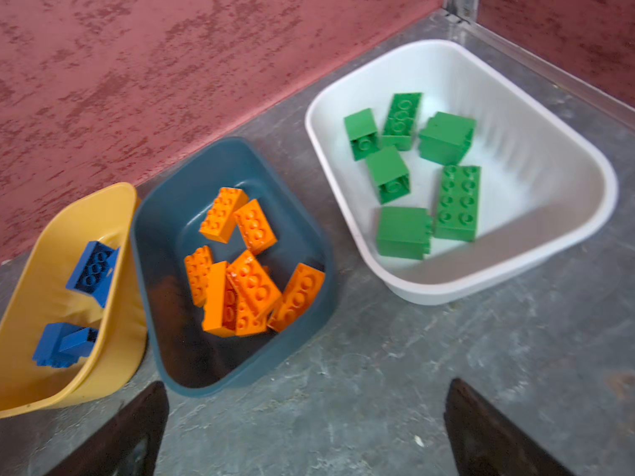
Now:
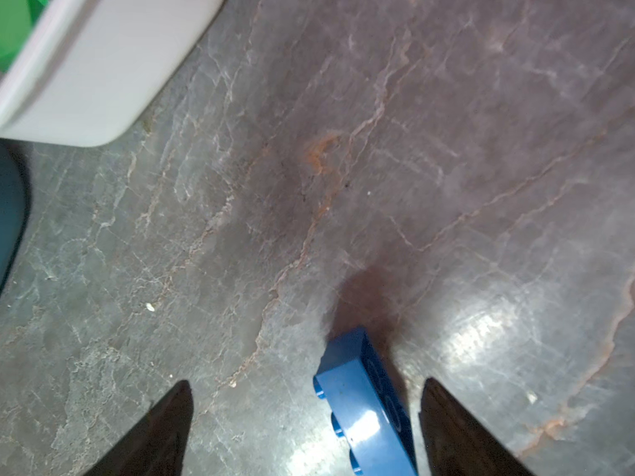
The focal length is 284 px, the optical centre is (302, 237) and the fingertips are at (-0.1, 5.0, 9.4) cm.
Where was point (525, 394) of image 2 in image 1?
out of view
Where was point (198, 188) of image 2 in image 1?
[491, 363]
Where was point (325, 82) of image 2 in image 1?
[626, 335]
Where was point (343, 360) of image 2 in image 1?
out of view
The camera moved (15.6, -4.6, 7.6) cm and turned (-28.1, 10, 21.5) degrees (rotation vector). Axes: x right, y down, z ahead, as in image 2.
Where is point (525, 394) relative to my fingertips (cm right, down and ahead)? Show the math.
In image 1: out of view, so can't triangulate
Depth ~ 12.0 cm
Right of the camera ~ 9.5 cm
Down from the camera ~ 6.3 cm
From the fingertips = (right, down, depth) - fingertips = (9.5, 6.3, 12.0) - (-0.1, 5.0, 9.4) = (9.6, 1.3, 2.6) cm
Would closing now pinch that exact spot? no
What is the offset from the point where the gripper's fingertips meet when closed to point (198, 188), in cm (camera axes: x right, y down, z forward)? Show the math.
In image 1: (491, 363)
Lens distortion: small
Without the rotation = (491, 363) rotated by (28.1, -10, -21.5) degrees = (426, 156)
Shift in x = 426 - 198 = 228 px
Pixels from centre = 426 - 302 = 124 px
Depth = (focal length * move right - pixels from centre * move ahead) / shift = (284 * 15.6 - 124 * 7.6) / 228 = (4430.4 - 942.4) / 228 = 3488 / 228 = 15.3 cm
Right of the camera = (x - centre x) * depth / focal length = (198 - 302) * 15.3 / 284 = -5.6 cm
Down from the camera = (y - centre y) * depth / focal length = (188 - 237) * 15.3 / 284 = -2.6 cm
From the fingertips = (right, down, depth) - fingertips = (-5.6, -2.6, 15.3) - (-0.1, 5.0, 9.4) = (-5.5, -7.6, 5.9) cm
Would closing now pinch that exact spot? no
